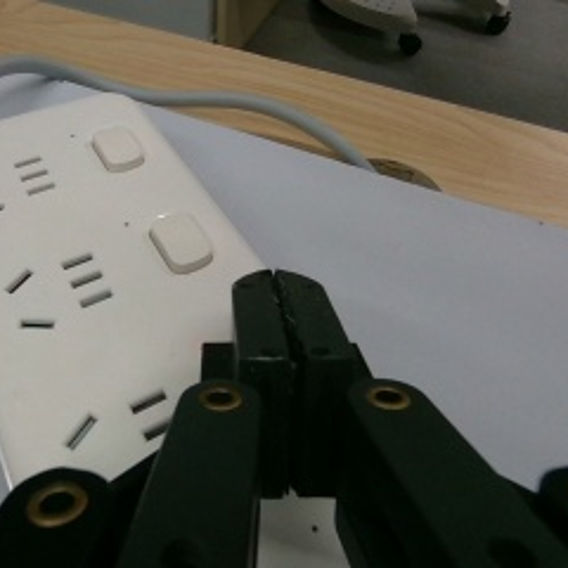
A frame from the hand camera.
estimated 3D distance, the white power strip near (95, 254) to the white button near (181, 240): 2 cm.
